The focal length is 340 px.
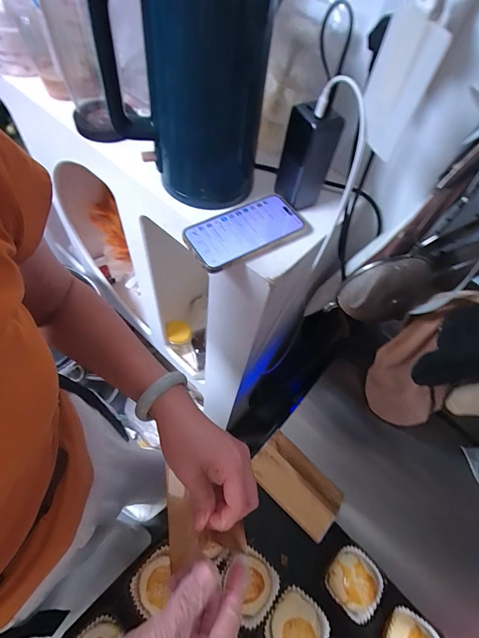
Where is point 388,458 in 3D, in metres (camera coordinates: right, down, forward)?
(0.373, 0.349, 0.841)

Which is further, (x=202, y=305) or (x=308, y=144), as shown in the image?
(x=202, y=305)

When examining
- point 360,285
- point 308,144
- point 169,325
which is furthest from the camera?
point 169,325

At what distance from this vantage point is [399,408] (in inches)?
23.19

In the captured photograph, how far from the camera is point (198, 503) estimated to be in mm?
303

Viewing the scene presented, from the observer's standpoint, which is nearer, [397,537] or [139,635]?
[139,635]

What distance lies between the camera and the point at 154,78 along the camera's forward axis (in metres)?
0.38

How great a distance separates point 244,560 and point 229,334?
1.196ft

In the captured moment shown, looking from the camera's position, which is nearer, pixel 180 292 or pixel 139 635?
pixel 139 635

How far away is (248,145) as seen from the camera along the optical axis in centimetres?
49.2

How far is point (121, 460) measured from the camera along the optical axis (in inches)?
20.45

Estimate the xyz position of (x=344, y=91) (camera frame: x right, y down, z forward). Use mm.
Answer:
(116, -250, 365)

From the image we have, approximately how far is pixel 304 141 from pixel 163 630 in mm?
493

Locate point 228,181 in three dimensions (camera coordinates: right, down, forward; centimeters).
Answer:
(-1.7, -20.0, 48.5)

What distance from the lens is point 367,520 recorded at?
84.0 centimetres

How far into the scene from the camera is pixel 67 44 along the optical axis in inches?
19.79

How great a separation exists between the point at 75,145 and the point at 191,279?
0.54 m

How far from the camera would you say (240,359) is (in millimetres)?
633

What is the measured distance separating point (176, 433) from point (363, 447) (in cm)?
72.7

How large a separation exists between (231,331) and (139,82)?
442 millimetres

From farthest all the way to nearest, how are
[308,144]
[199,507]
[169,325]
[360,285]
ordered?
[169,325]
[360,285]
[308,144]
[199,507]

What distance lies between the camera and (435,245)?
0.51 meters

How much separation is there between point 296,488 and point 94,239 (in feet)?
2.92
